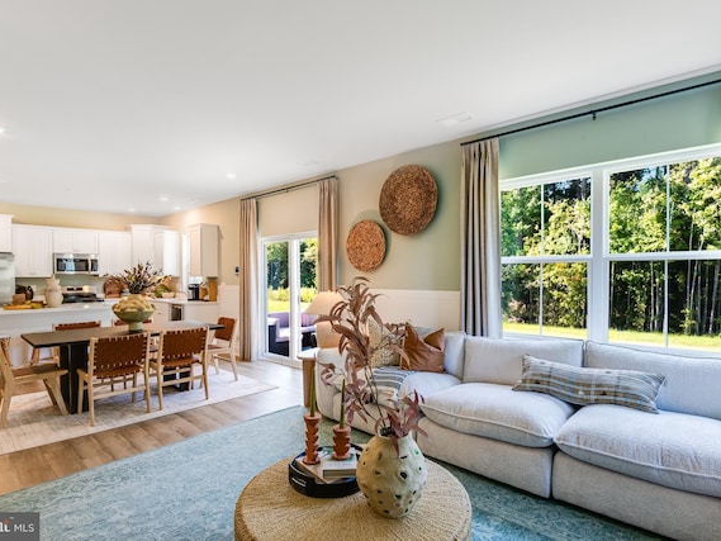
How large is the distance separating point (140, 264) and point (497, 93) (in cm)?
803

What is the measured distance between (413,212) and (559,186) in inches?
57.4

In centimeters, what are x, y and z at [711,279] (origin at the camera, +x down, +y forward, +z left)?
(6, 295, -260)

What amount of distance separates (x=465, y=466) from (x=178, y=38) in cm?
327

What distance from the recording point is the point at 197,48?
242cm

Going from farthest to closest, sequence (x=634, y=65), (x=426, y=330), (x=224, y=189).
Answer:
1. (x=224, y=189)
2. (x=426, y=330)
3. (x=634, y=65)

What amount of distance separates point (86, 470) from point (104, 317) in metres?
3.97

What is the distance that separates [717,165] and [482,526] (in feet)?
9.89

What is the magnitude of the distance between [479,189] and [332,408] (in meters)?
2.53

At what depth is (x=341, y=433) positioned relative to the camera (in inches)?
74.2

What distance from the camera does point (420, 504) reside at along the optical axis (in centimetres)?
166

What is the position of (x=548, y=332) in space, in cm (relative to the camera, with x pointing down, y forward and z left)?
(58, 371, -175)

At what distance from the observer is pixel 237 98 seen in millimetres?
3111

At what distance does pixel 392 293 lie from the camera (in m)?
4.67

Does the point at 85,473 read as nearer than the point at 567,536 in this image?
No

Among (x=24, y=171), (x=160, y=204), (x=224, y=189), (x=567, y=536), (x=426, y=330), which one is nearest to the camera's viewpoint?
(x=567, y=536)

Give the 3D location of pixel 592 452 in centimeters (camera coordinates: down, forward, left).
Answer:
(100, 219, -128)

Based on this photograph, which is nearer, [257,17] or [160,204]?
[257,17]

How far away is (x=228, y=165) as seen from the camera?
16.4 feet

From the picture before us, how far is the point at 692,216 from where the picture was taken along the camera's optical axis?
303 cm

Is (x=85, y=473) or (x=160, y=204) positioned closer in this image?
(x=85, y=473)

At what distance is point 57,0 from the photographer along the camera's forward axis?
6.46 feet

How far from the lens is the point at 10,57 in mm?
2466
